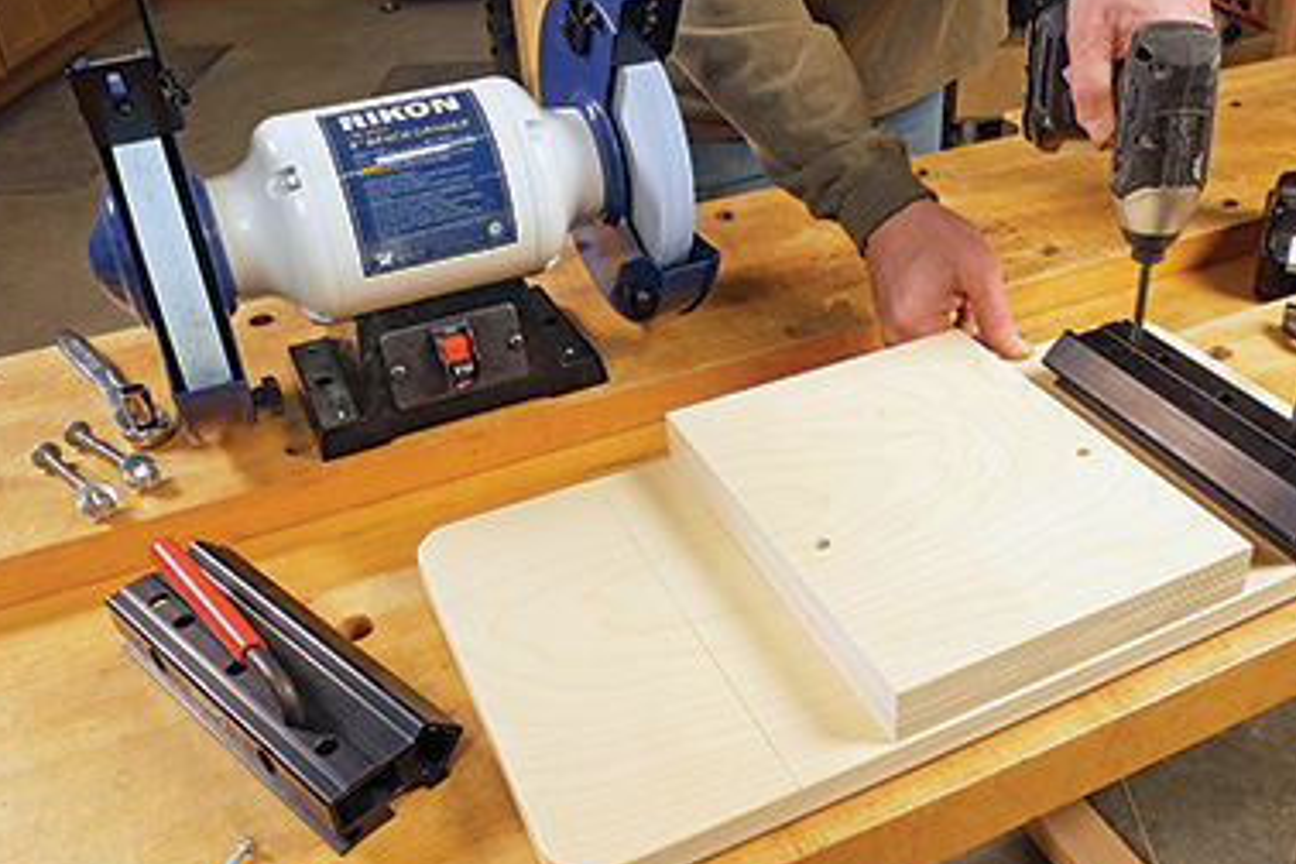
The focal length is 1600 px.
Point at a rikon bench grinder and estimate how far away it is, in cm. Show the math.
Position in the image: (396, 204)
Edges: (108, 204), (690, 210)
Size in pixels = √((690 − 108)² + (210 − 204)²) = 582 px
Physical size ≈ 37.3 cm
Depth = focal length × physical size / size in pixels = 1600 × 37.3 / 582 = 102.5 cm
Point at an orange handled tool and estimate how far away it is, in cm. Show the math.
Position in the image: (228, 625)
Edges: (156, 543), (303, 725)
Size in pixels = √((303 − 156)² + (725 − 543)²) = 234 px
Physical size ≈ 13.1 cm
Depth = focal length × physical size / size in pixels = 1600 × 13.1 / 234 = 89.6 cm
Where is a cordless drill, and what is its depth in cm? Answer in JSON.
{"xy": [1140, 125], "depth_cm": 100.5}
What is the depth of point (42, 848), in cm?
83.1
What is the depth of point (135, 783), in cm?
86.5
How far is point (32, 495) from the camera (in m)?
1.024
